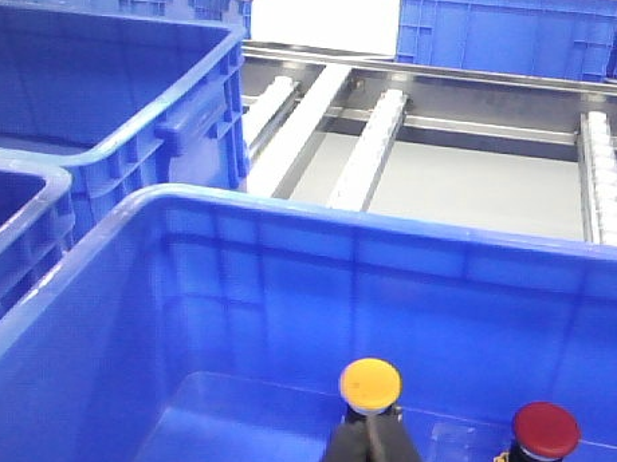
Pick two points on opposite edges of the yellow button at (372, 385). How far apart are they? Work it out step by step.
True span: about 3.8 cm
Edge pixels: (340, 385), (401, 385)
Span in pixels = 401 - 340 = 61 px
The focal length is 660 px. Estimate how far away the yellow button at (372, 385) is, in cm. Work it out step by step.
Depth = focal length * true span / span in pixels = 660 * 3.8 / 61 = 41.1 cm
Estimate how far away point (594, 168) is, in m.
0.857
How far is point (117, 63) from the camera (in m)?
0.727
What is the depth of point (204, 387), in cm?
50.1
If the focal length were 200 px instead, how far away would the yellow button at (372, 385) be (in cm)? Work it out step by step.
Depth = focal length * true span / span in pixels = 200 * 3.8 / 61 = 12.5 cm
